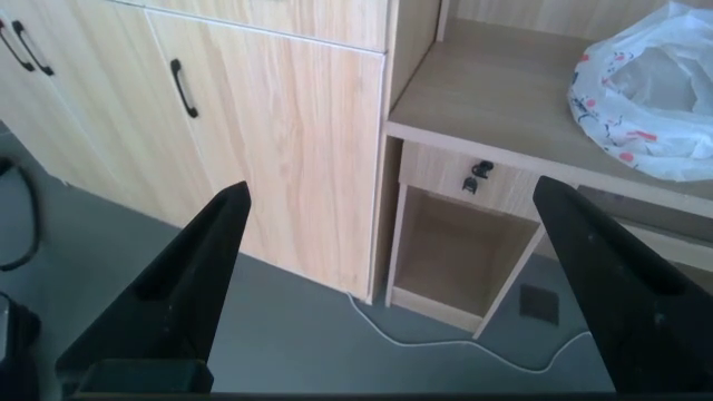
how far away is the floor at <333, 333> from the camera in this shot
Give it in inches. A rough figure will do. 42
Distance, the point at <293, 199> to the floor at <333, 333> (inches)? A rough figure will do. 17
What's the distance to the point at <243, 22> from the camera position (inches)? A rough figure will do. 23
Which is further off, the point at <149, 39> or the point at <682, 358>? point at <149, 39>
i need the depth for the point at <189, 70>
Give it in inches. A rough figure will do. 27
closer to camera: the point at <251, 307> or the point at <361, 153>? point at <361, 153>
